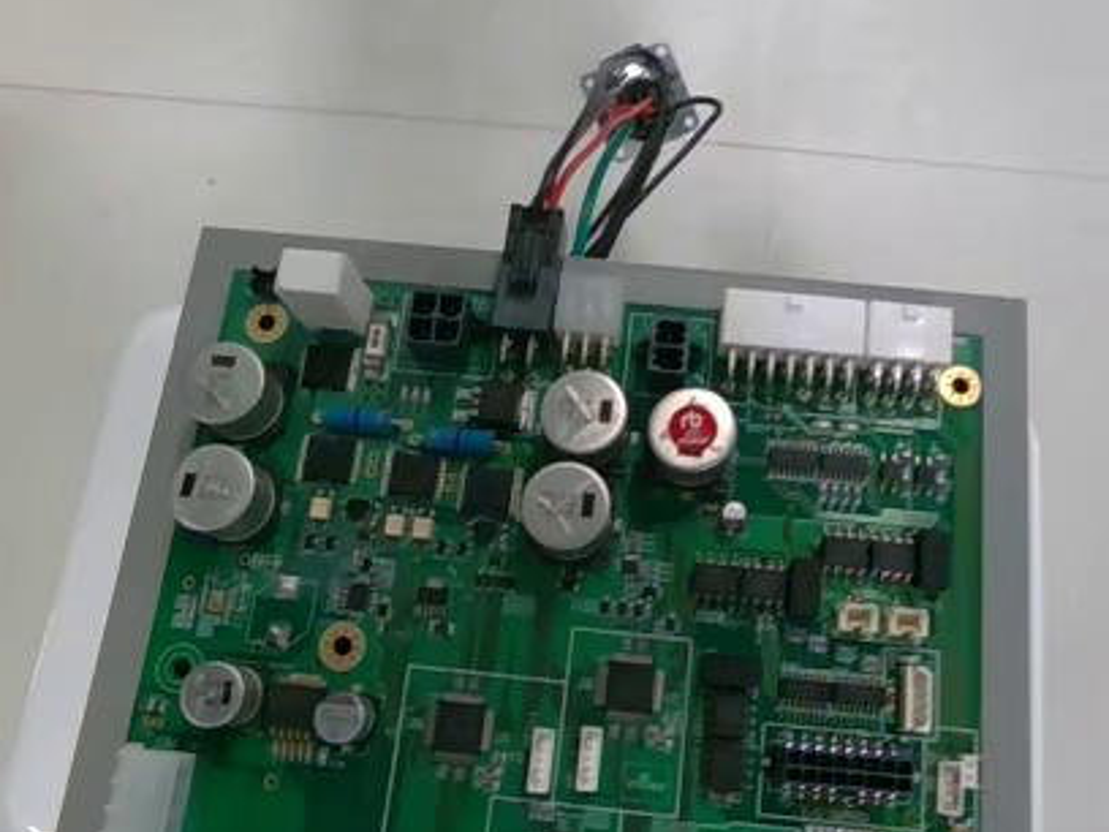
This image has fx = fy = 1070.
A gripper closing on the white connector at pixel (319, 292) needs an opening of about 2.1 cm.
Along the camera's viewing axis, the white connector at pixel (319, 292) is 22.3 cm out.
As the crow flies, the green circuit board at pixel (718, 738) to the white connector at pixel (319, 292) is 12.3 cm.
